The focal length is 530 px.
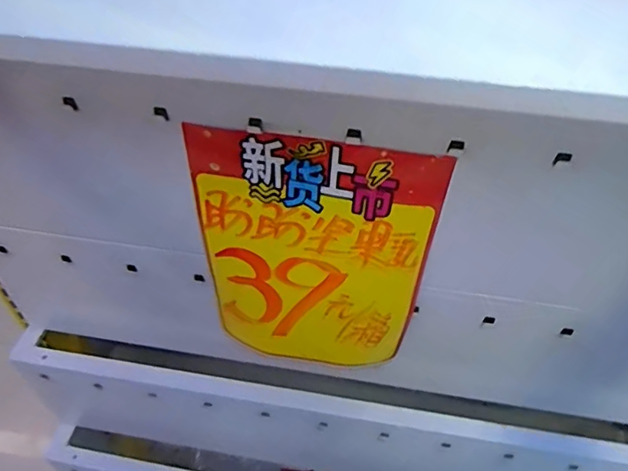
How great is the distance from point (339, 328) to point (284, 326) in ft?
0.189

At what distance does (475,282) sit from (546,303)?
2.62 inches

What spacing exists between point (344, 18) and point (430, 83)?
19.0cm

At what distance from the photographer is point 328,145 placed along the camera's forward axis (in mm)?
393

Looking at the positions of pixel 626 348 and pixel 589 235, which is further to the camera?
pixel 626 348

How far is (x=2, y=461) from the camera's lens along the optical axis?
2.006 metres

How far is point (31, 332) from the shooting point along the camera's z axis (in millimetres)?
681

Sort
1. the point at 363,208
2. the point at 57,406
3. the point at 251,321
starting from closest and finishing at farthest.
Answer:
the point at 363,208 < the point at 251,321 < the point at 57,406

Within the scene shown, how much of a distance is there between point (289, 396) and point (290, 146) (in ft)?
1.192

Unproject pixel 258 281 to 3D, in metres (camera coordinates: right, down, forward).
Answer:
(-0.054, 0.044, 0.508)

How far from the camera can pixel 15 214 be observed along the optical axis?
22.17 inches

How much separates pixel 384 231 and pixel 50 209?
36.5 cm

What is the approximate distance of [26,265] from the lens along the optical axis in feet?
2.027

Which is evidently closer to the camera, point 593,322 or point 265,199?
point 265,199

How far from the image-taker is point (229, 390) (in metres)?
0.664

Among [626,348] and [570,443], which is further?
[570,443]

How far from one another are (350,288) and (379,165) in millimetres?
141

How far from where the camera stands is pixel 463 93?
26.8 centimetres

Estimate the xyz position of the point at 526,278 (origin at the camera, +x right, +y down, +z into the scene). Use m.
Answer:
(0.194, 0.039, 0.479)

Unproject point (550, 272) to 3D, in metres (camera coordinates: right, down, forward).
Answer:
(0.211, 0.033, 0.469)

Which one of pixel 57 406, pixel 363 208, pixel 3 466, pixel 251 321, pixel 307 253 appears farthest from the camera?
pixel 3 466

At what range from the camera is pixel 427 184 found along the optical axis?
39.9 cm

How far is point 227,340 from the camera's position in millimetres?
678
